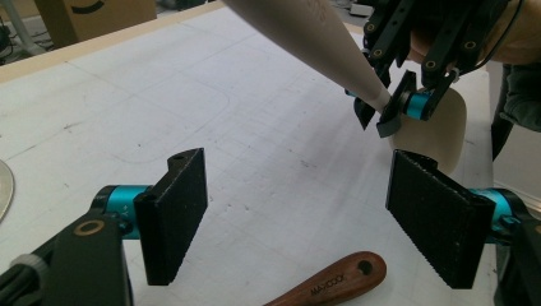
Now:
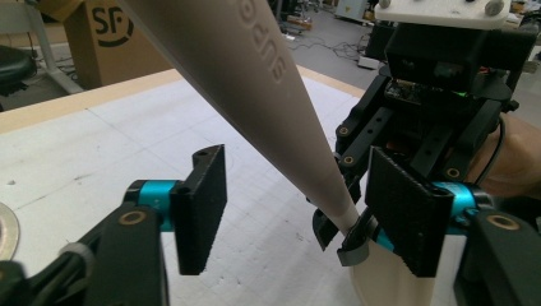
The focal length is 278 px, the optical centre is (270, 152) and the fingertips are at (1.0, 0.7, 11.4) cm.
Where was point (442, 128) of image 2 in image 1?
[461, 5]
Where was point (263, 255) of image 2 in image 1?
[269, 182]
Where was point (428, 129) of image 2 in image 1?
[448, 9]
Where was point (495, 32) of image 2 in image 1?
out of view
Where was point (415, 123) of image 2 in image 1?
[436, 6]
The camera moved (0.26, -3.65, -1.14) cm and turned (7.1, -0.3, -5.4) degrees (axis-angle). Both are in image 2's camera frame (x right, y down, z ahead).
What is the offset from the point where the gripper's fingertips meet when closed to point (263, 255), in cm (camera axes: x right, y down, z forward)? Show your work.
In image 1: (269, 182)
Lens distortion: small
With the camera's turn undone = (269, 182) rotated by (-7.1, 0.3, 5.4) degrees = (266, 217)
Shift in y = 217 - 255 = -38 px
Pixels from centre = 217 - 152 = 65 px
Depth = (focal length * move down - pixels from centre * move ahead) / shift = (278 * (-3.65) - 65 * (-1.14)) / (-38) = (-1014.7 - (-74.1)) / (-38) = -940.6 / (-38) = 24.8 cm
Right of the camera = (x - centre x) * depth / focal length = (263 - 270) * 24.8 / 278 = -0.6 cm
Down from the camera = (y - centre y) * depth / focal length = (255 - 152) * 24.8 / 278 = 9.2 cm
Offset = (right, down, depth) - fingertips = (-0.6, 9.2, 24.8) - (1.0, 0.7, 11.4) = (-1.6, 8.5, 13.4) cm
Would the fingertips close on that exact spot? no
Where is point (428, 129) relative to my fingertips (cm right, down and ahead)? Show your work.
In image 1: (448, 9)
Lens distortion: small
With the camera's turn undone = (448, 9) rotated by (-7.1, 0.3, 5.4) degrees = (452, 66)
Shift in y = 66 - 129 = -63 px
Pixels from centre = 66 - 152 = -86 px
Depth = (focal length * move down - pixels from centre * move ahead) / shift = (278 * (-3.65) - (-86) * (-1.14)) / (-63) = (-1014.7 - 98.04) / (-63) = -1112.74 / (-63) = 17.7 cm
Right of the camera = (x - centre x) * depth / focal length = (428 - 270) * 17.7 / 278 = 10.1 cm
Down from the camera = (y - centre y) * depth / focal length = (129 - 152) * 17.7 / 278 = -1.5 cm
Offset = (right, down, depth) - fingertips = (10.1, -1.5, 17.7) - (1.0, 0.7, 11.4) = (9.1, -2.2, 6.3) cm
Would the fingertips close on that exact spot? no
